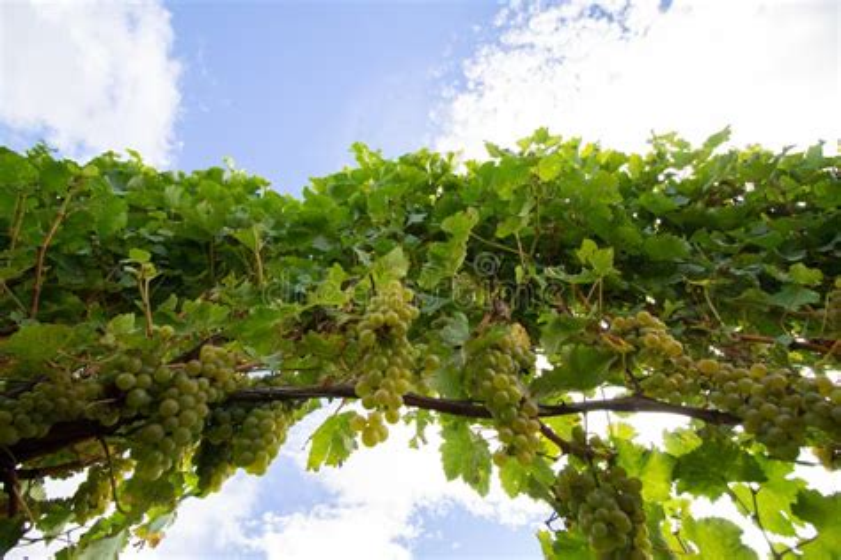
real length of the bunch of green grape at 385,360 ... 19.7 cm
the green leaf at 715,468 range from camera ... 94.4 cm
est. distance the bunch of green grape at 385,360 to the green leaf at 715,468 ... 43.1 cm
